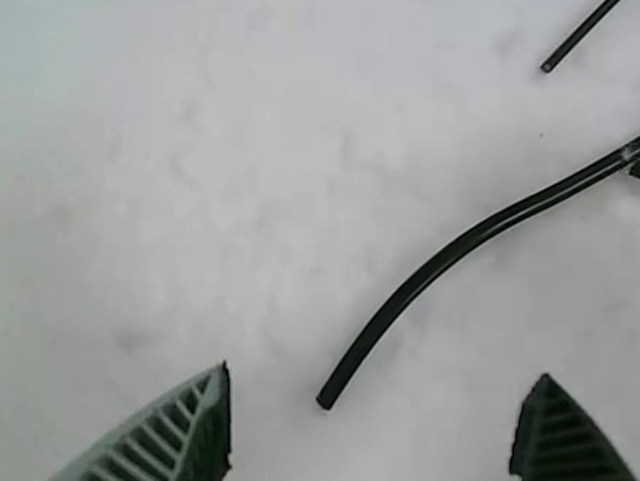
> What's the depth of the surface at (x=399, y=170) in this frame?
The surface at (x=399, y=170) lies at roughly 17.4 cm from the camera.
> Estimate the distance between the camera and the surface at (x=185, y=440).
The estimated depth of the surface at (x=185, y=440) from the camera is 10.5 cm.
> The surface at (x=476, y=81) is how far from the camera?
The distance from the camera to the surface at (x=476, y=81) comes out to 17.9 cm.
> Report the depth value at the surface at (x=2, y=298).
Seen from the camera, the surface at (x=2, y=298) lies at a depth of 17.3 cm.
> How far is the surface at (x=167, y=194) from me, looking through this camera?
Relative to the camera, the surface at (x=167, y=194) sits at a depth of 17.8 cm.
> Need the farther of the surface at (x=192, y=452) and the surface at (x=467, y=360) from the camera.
Measured from the camera, the farther of the surface at (x=192, y=452) and the surface at (x=467, y=360) is the surface at (x=467, y=360).
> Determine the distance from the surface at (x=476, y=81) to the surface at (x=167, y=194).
The surface at (x=167, y=194) lies at a distance from the surface at (x=476, y=81) of about 8.6 cm.
